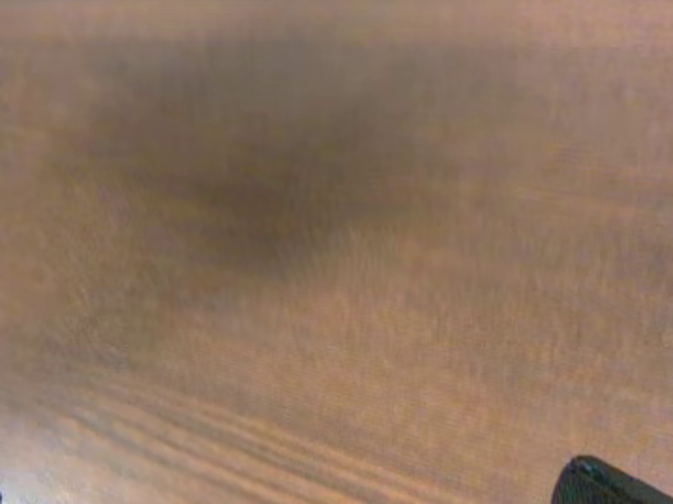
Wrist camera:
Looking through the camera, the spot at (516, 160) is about 33 cm away.
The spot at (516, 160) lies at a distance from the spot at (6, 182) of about 34 cm.
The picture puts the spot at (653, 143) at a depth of 32 cm.
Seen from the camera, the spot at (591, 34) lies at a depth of 34 cm.
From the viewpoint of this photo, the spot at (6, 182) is 42 cm away.
